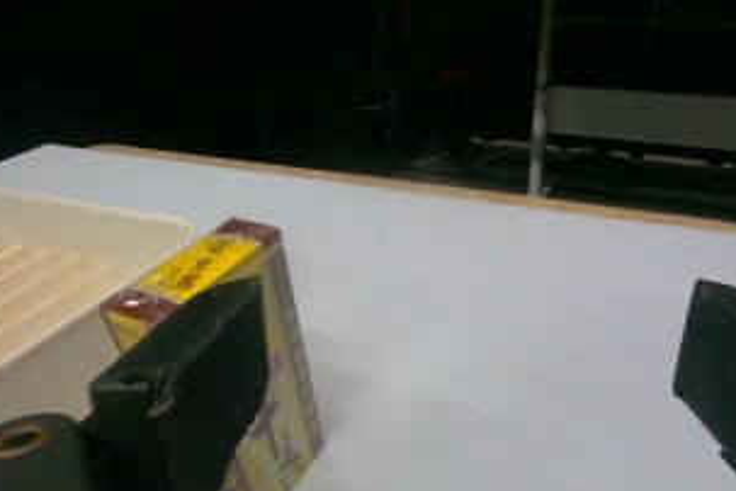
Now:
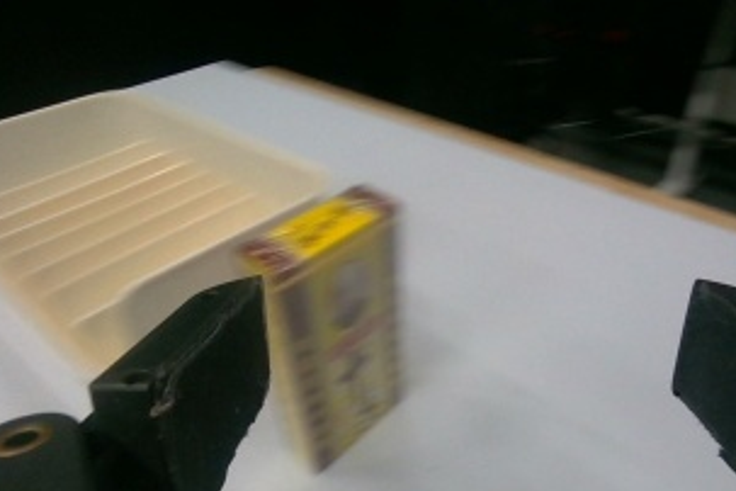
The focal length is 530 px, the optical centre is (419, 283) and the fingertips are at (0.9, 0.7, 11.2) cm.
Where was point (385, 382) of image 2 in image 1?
[303, 427]
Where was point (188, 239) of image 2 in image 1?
[35, 325]
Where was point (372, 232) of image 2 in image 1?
[255, 263]
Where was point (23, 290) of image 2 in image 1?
out of view
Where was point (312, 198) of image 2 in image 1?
[177, 251]
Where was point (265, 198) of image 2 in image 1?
[123, 264]
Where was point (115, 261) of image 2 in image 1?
out of view
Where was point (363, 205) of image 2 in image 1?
[238, 238]
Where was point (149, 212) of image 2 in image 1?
out of view
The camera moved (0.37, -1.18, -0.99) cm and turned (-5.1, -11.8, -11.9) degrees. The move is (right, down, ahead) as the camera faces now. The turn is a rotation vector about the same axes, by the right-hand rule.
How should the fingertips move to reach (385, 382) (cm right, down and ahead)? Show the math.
In image 1: (303, 427)
Lens distortion: small
Corrected for the turn = (303, 427) rotated by (5.1, 11.8, 11.9) degrees = (393, 360)
Disparity in y = 360 - 382 = -22 px
Pixels from centre = 360 - 283 = 77 px
Depth = (focal length * move down - pixels from centre * move ahead) / disparity = (530 * (-1.18) - 77 * (-0.99)) / (-22) = (-625.4 - (-76.23)) / (-22) = -549.17 / (-22) = 25.0 cm
Right of the camera = (x - centre x) * depth / focal length = (385 - 419) * 25.0 / 530 = -1.6 cm
Down from the camera = (y - centre y) * depth / focal length = (382 - 283) * 25.0 / 530 = 4.7 cm
Offset = (right, down, depth) - fingertips = (-1.6, 4.7, 25.0) - (0.9, 0.7, 11.2) = (-2.5, 4.0, 13.8) cm
If I closed now, would that point be between the fingertips? no
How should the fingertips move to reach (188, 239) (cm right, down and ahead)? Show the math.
In image 1: (35, 325)
Lens distortion: small
Corrected for the turn = (35, 325) rotated by (5.1, 11.8, 11.9) degrees = (184, 215)
Disparity in y = 215 - 239 = -24 px
Pixels from centre = 215 - 283 = -68 px
Depth = (focal length * move down - pixels from centre * move ahead) / disparity = (530 * (-1.18) - (-68) * (-0.99)) / (-24) = (-625.4 - 67.32) / (-24) = -692.72 / (-24) = 28.9 cm
Right of the camera = (x - centre x) * depth / focal length = (188 - 419) * 28.9 / 530 = -12.6 cm
Down from the camera = (y - centre y) * depth / focal length = (239 - 283) * 28.9 / 530 = -2.4 cm
Offset = (right, down, depth) - fingertips = (-12.6, -2.4, 28.9) - (0.9, 0.7, 11.2) = (-13.5, -3.1, 17.7) cm
If I closed now, would that point be between the fingertips? no
